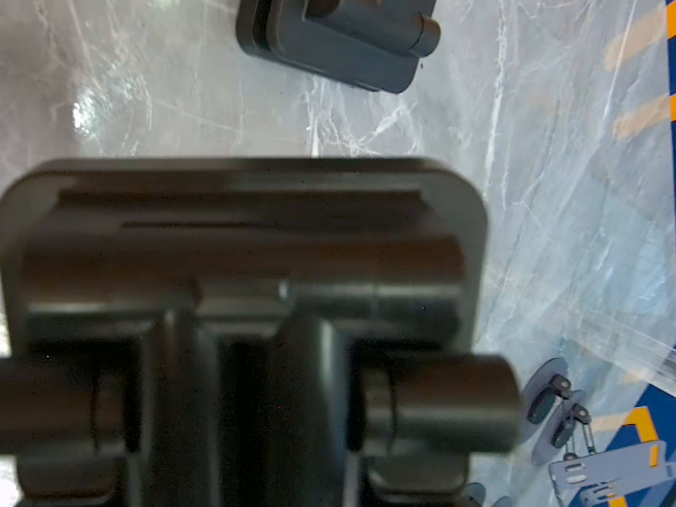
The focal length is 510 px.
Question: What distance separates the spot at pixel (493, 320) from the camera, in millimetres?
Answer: 366 millimetres, roughly.

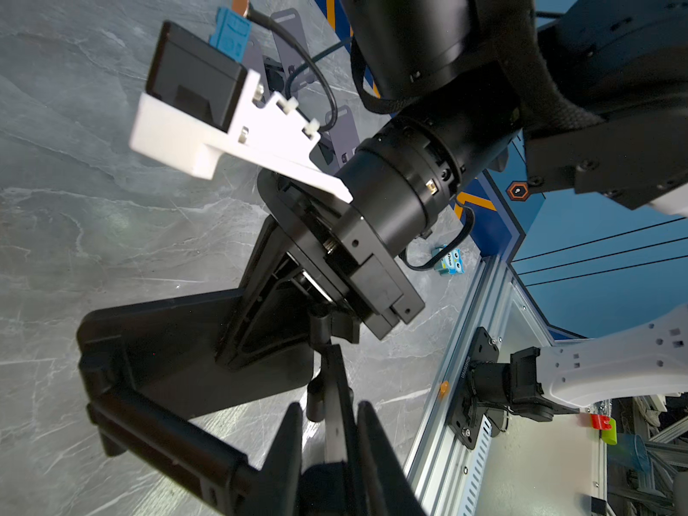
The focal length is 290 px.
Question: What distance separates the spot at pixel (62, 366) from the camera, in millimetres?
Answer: 224 millimetres, roughly.

